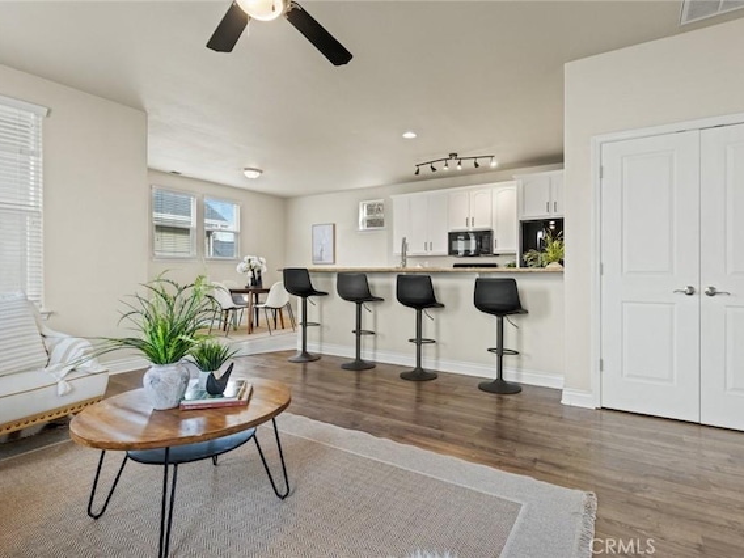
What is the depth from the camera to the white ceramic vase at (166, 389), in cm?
166.5
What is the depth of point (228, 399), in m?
1.740
